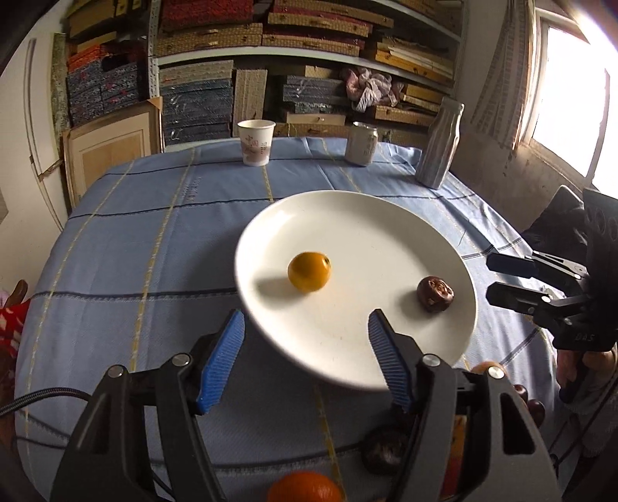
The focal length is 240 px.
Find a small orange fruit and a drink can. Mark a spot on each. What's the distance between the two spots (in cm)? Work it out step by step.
Small orange fruit: at (309, 276), depth: about 20.2 cm
Drink can: at (362, 143), depth: about 45.4 cm
Gap in the image plane: about 27.9 cm
Depth gap = 45.4 - 20.2 = 25.2 cm
Total distance = sqrt(gap in the image plane^2 + depth gap^2) = sqrt(27.9^2 + 25.2^2) = 37.6 cm
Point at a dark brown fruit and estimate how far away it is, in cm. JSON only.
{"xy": [435, 294], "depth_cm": 20.9}
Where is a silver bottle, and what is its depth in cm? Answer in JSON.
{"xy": [440, 143], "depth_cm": 40.4}
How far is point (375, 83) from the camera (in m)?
1.06
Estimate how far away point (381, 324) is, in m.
0.10
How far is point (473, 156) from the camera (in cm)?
124.0
